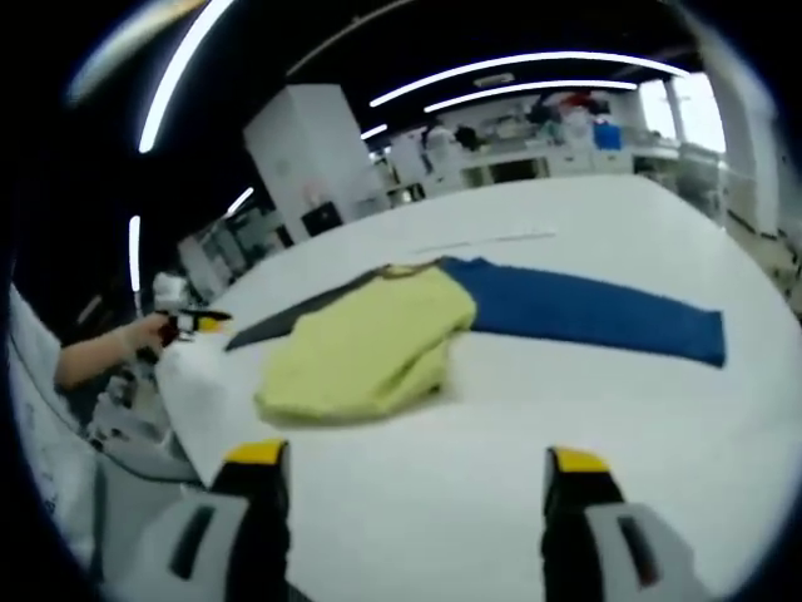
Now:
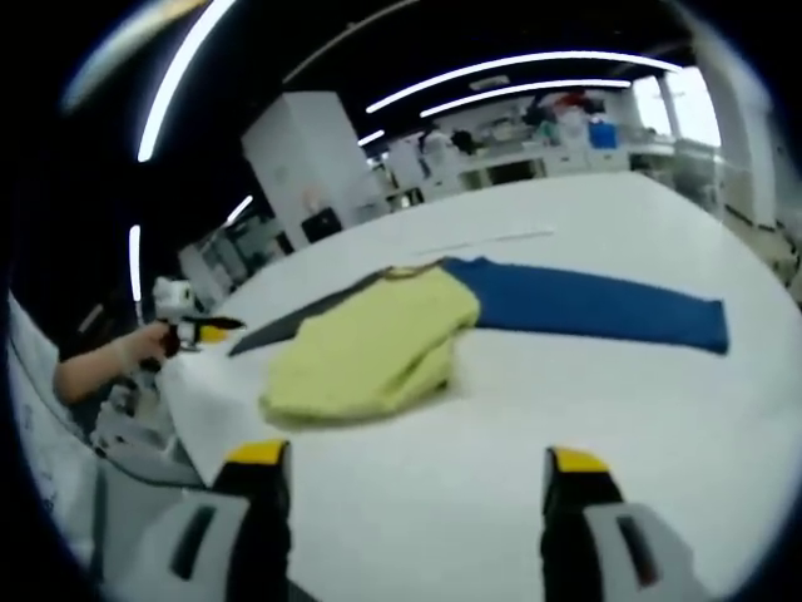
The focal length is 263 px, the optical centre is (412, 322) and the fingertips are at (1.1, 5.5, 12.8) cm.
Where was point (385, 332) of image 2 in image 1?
[380, 332]
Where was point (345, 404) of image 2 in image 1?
[340, 405]
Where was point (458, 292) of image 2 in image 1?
[454, 293]
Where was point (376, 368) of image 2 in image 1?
[370, 368]
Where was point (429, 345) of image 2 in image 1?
[423, 347]
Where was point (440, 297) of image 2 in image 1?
[436, 298]
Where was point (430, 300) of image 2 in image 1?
[426, 300]
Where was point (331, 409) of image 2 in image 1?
[326, 409]
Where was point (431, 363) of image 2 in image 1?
[424, 366]
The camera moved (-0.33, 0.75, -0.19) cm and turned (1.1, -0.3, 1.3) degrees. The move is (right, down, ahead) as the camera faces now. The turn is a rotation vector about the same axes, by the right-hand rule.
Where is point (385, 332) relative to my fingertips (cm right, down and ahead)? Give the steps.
In image 1: (380, 332)
Lens distortion: small
Corrected for the turn = (380, 332) rotated by (-1.1, 0.3, -1.3) degrees = (382, 338)
Parallax in y = 338 - 332 = 6 px, too small to triangulate
Estimated depth: about 34.2 cm
Right of the camera = (x - centre x) * depth / focal length = (385 - 412) * 34.2 / 263 = -3.5 cm
Down from the camera = (y - centre y) * depth / focal length = (332 - 322) * 34.2 / 263 = 1.3 cm
Offset = (right, down, depth) - fingertips = (-3.5, 1.3, 34.2) - (1.1, 5.5, 12.8) = (-4.6, -4.2, 21.4) cm
Would closing now pinch that exact spot? no
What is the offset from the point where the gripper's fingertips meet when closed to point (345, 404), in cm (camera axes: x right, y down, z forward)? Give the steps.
In image 1: (340, 405)
Lens distortion: small
Corrected for the turn = (340, 405) rotated by (-1.1, 0.3, -1.3) degrees = (343, 412)
Parallax in y = 412 - 404 = 8 px, too small to triangulate
Estimated depth: about 25.4 cm
Right of the camera: about -6.8 cm
Down from the camera: about 8.3 cm
Offset = (right, down, depth) - fingertips = (-6.8, 8.3, 25.4) - (1.1, 5.5, 12.8) = (-7.9, 2.8, 12.6) cm
Would closing now pinch that exact spot? no
